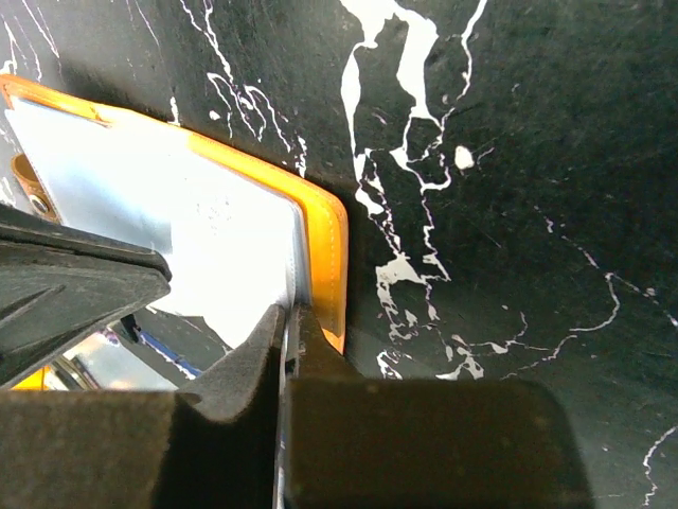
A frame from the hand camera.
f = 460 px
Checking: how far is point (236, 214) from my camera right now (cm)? It's 13.6 centimeters away.
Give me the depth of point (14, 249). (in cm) Approximately 13.9 centimeters.
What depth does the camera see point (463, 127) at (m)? I'd say 0.086 meters.
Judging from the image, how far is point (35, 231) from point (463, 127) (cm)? ~14.0 centimeters
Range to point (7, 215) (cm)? Roughly 14.6 centimeters.
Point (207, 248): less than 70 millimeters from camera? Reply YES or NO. NO.
